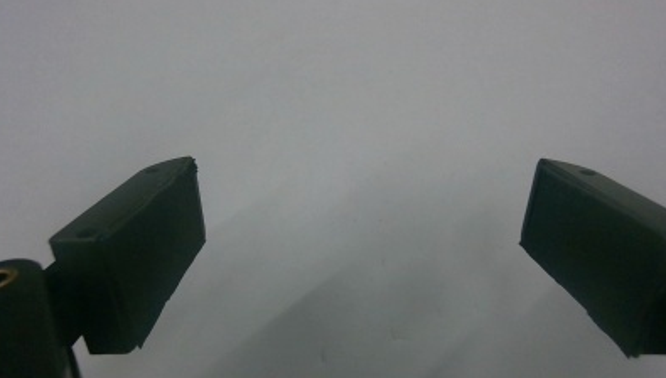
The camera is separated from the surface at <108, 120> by 0.19m.
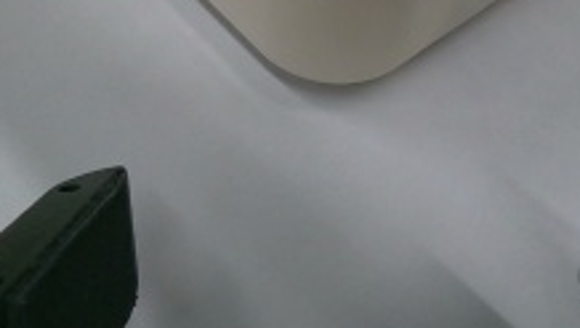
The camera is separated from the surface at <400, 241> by 0.12m.
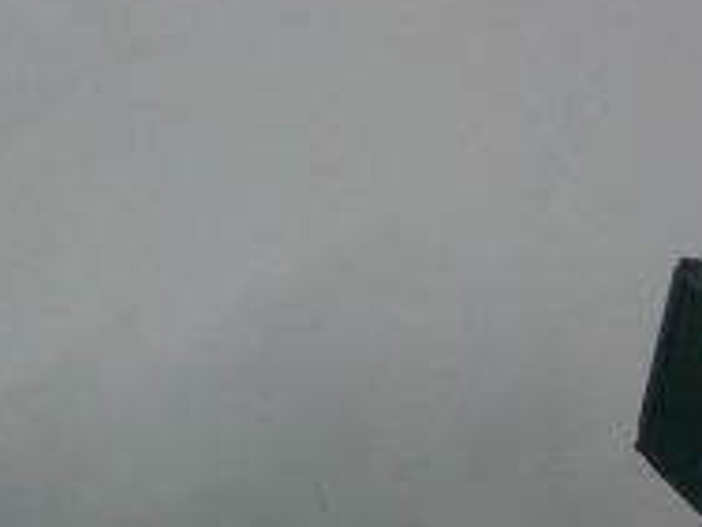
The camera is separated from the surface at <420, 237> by 0.17m.
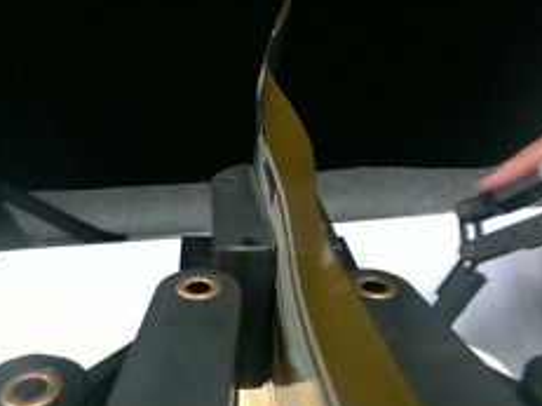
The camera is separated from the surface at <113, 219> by 1.33m.
